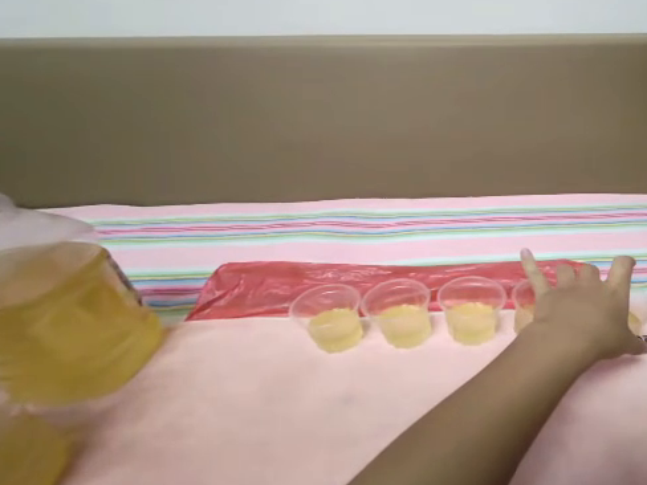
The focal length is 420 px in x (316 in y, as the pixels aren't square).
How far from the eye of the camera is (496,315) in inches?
17.66

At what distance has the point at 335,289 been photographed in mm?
481

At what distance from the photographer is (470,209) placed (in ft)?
2.162

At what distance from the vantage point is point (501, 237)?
1.910 ft

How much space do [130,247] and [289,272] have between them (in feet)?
0.922

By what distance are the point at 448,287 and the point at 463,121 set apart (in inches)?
17.69

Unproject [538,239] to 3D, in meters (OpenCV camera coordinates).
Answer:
(0.302, 0.004, 0.565)

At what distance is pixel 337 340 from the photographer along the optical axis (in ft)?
1.627

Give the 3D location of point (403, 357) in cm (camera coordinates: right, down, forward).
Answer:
(8.4, 15.6, 46.4)

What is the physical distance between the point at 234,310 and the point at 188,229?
294 millimetres

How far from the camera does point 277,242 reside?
2.280 ft

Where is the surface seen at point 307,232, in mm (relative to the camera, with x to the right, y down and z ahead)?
(-19, -20, 705)

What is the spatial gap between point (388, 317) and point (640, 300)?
0.269 metres

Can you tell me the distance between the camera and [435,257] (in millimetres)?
582

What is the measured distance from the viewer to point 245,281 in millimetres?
613

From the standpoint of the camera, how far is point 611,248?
1.713 feet
